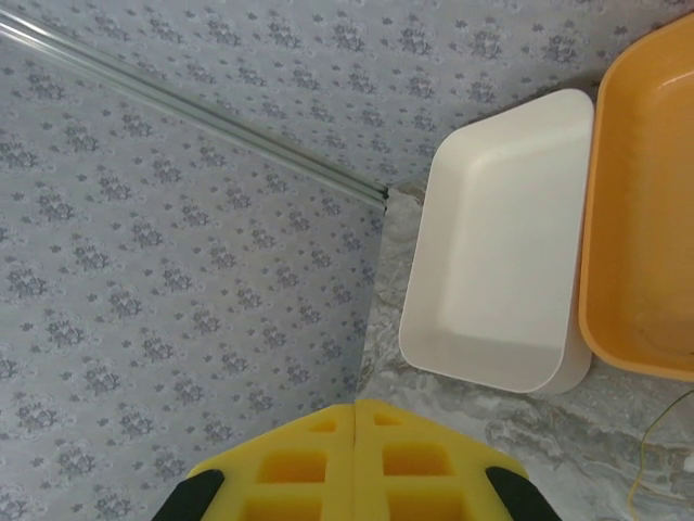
Is the distance from the camera to the spot at x=609, y=339 smaller than the distance from the camera to the spot at x=154, y=323? Answer yes or no. -> yes
How far away from the viewer does the spot at x=299, y=330 sit? -> roughly 82.1cm
Which is further into the scene, the spot at x=198, y=99 or the spot at x=642, y=443? -> the spot at x=198, y=99
Of the spot at x=375, y=433 and the spot at x=81, y=433, which lies nearer to the camera? -> the spot at x=375, y=433
Quick check: how far is the spot at x=198, y=99 from the spot at x=81, y=433? -> roughly 55.8cm
If you stretched a string from the spot at x=154, y=323 straight to the spot at x=609, y=339, how long would it be? -> roughly 62.8cm
In the actual world, the spot at x=642, y=443 is how far from the spot at x=375, y=433? -> roughly 45.9cm
